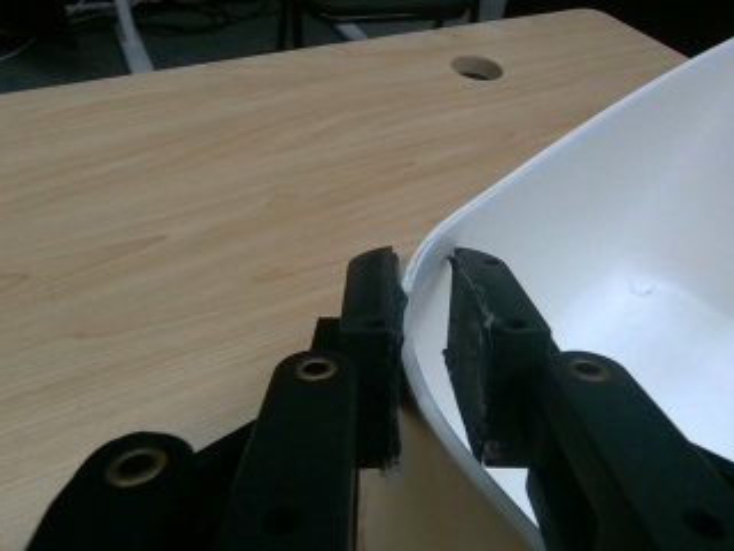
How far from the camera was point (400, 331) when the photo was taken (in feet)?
0.284

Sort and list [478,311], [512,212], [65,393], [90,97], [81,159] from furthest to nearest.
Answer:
1. [90,97]
2. [81,159]
3. [65,393]
4. [512,212]
5. [478,311]

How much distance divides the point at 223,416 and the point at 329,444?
0.181 metres

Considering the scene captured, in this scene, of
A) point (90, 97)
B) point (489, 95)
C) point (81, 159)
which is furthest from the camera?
point (489, 95)

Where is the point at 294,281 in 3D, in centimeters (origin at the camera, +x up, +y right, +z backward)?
(-0.3, -4.0, -27.8)

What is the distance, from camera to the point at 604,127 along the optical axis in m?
0.176

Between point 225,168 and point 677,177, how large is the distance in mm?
266

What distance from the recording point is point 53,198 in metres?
0.306

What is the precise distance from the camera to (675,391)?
0.235 m

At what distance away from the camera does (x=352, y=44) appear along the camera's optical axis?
482 mm

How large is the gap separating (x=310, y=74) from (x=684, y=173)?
0.310m

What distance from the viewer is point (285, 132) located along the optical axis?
372 millimetres

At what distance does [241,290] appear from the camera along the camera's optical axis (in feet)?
0.889

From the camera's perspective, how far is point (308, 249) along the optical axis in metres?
0.295

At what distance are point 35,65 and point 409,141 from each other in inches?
64.77

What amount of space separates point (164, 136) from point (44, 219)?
101 mm

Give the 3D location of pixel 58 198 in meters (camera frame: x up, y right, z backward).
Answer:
(0.047, -0.188, -0.306)

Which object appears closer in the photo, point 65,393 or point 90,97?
point 65,393

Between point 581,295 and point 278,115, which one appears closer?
point 581,295

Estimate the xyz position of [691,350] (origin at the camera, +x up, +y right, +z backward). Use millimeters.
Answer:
(-38, 166, -249)

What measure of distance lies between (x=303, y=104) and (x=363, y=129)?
56 millimetres

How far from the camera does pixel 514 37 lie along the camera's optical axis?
1.724 ft

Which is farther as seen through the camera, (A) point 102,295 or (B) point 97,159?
(B) point 97,159

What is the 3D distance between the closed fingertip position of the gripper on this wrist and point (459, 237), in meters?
0.029

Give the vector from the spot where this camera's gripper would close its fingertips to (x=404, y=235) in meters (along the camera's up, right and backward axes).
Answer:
(0.033, 0.012, -0.196)

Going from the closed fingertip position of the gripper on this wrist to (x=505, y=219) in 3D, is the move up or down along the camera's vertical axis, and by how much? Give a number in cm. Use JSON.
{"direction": "up", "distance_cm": 2.6}

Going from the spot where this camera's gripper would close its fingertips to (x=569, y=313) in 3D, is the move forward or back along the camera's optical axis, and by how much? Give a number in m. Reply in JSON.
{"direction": "forward", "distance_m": 0.129}
